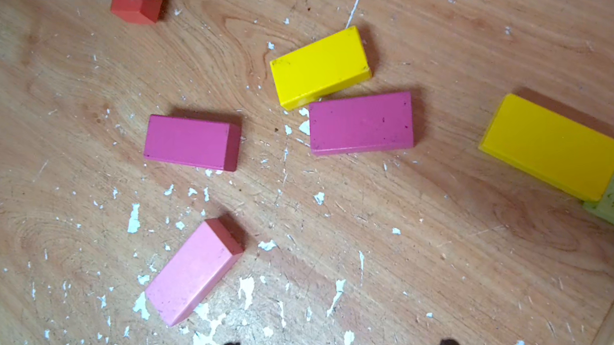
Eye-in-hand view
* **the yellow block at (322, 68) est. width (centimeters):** 3
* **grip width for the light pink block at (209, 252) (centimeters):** 3
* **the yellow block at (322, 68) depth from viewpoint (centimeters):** 21
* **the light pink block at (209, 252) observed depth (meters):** 0.21
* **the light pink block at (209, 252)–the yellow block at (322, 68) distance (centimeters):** 13
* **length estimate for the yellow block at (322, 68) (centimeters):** 6
